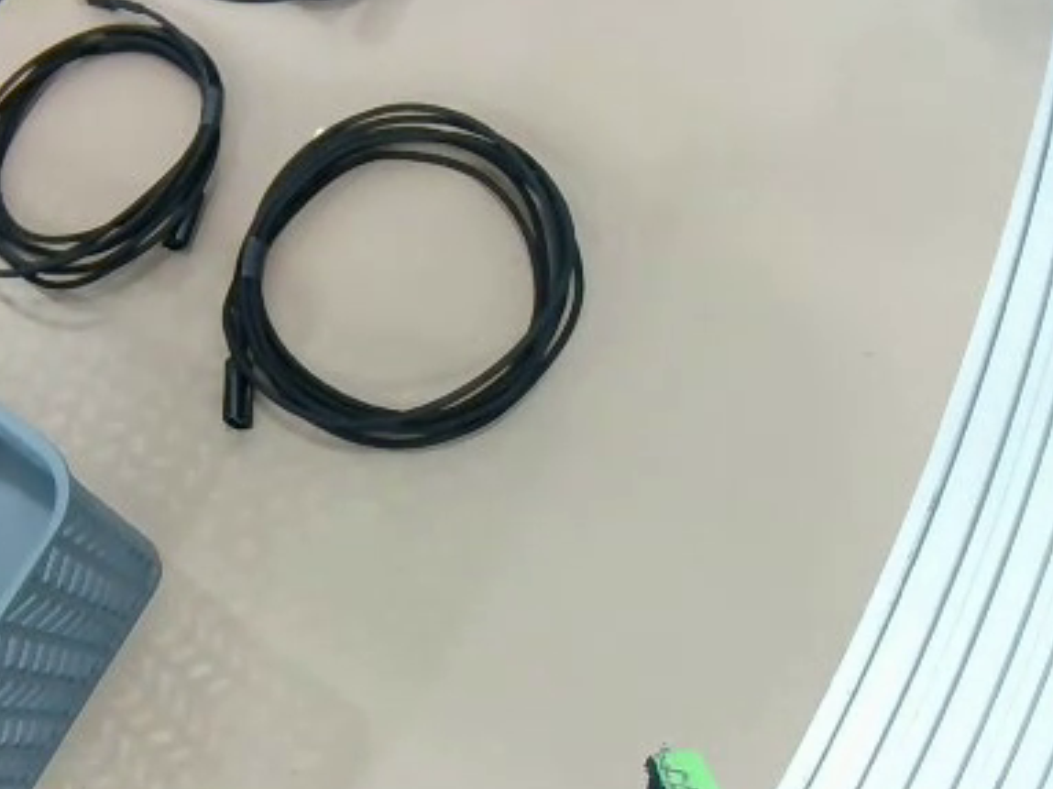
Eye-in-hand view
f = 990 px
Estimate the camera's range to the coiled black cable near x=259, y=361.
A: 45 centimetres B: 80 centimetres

A

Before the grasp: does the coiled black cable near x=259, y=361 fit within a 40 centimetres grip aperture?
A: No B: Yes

B

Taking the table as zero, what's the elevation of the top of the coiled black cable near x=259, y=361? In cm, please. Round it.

2 centimetres

